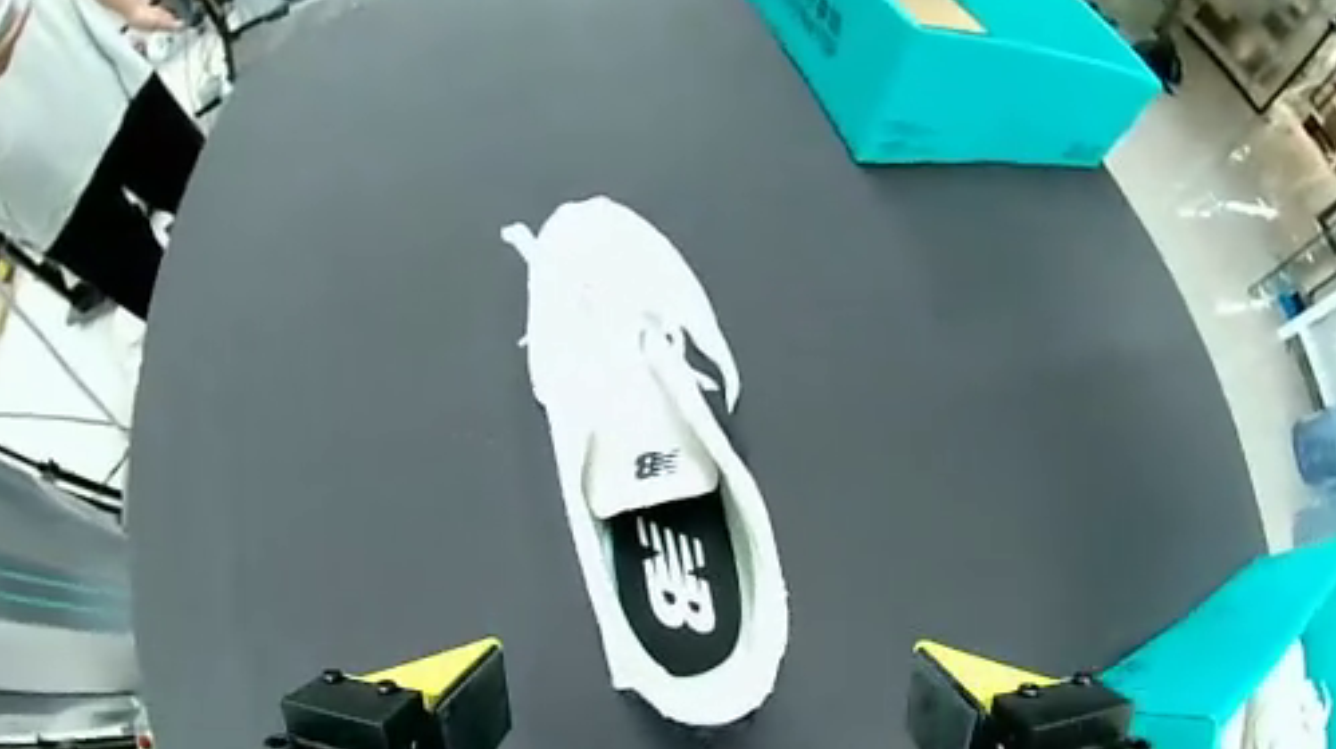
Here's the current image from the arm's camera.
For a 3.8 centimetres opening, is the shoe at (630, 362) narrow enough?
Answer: nope
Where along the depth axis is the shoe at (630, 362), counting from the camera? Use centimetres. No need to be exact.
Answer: ~25 centimetres
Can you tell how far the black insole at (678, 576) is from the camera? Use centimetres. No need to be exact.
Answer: ~26 centimetres
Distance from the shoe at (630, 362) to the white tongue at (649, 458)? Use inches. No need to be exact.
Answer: ~2 inches
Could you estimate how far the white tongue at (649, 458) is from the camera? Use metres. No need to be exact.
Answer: ~0.23 metres
